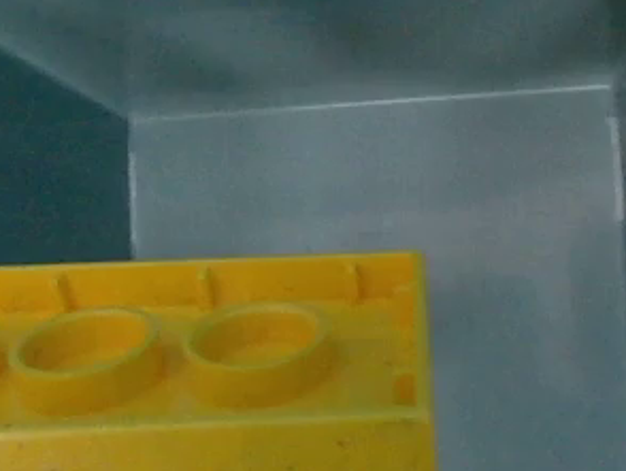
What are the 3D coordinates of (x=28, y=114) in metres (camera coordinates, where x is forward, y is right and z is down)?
(0.177, -0.057, -0.024)

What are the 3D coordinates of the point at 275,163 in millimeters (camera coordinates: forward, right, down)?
(221, -9, -19)

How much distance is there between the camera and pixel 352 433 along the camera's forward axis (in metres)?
0.068

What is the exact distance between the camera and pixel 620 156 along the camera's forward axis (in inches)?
8.00

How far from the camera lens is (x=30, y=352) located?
0.275 ft

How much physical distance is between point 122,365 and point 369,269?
0.031m

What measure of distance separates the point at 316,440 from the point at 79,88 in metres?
0.147

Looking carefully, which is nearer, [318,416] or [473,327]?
[318,416]

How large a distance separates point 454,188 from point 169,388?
144 millimetres

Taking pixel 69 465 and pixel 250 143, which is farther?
pixel 250 143

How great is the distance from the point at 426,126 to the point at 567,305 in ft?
0.191

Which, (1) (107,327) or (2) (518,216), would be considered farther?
(2) (518,216)

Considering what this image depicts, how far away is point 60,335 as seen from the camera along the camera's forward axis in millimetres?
88

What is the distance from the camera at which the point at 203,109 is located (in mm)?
220

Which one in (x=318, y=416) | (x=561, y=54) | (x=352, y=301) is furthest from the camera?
(x=561, y=54)

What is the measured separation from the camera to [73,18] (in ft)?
0.528

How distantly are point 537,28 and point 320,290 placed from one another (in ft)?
0.329

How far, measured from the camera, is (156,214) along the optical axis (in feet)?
0.744

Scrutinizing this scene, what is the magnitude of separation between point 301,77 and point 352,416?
0.140 m

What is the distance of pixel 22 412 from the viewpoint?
0.077 metres

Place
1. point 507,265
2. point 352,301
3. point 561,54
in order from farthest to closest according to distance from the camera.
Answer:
point 507,265 → point 561,54 → point 352,301

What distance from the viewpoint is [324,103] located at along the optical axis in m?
0.218

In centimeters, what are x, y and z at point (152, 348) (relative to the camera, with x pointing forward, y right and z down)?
(8.1, -1.5, 1.1)
